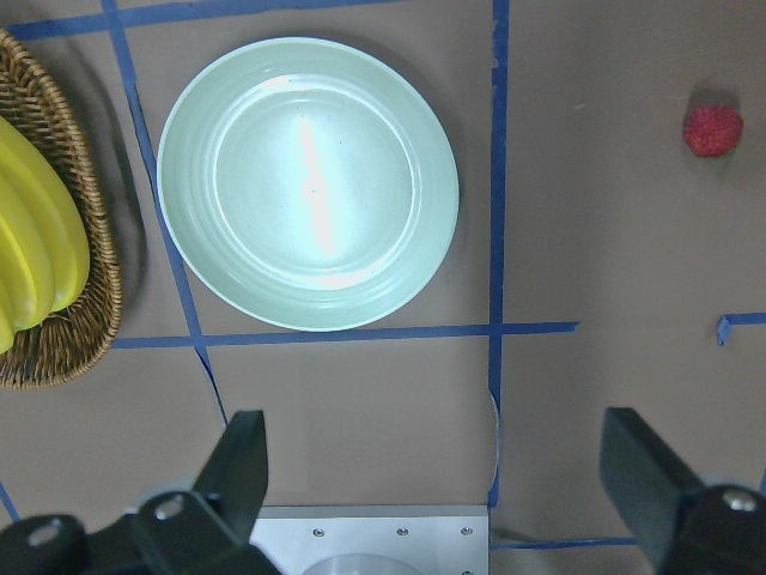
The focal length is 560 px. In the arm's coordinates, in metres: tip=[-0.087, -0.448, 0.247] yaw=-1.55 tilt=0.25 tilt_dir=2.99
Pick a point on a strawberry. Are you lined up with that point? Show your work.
Strawberry: at (711, 126)
Spot straight below the gripper: (430, 191)
Error right in the picture ≈ 0.167 m
Error up in the picture ≈ 0.042 m
Picture right, in the arm's axes = (cos(yaw), sin(yaw)) = (cos(-1.55), sin(-1.55)) = (0.021, -1.000)
Picture up, in the arm's axes = (-sin(yaw), cos(yaw)) = (1.000, 0.021)
Move = error right × picture right + error up × picture up = 0.167 × (0.021, -1.000) + 0.042 × (1.000, 0.021) = (0.046, -0.166) m
New position = tip + move = (-0.087, -0.448) + (0.046, -0.166) = (-0.041, -0.614) m
Distance to move = √(0.046² + (-0.166)²) = 0.172 m
Lined up (within 0.02 m)? 0.172 ≥ 0.02, so no
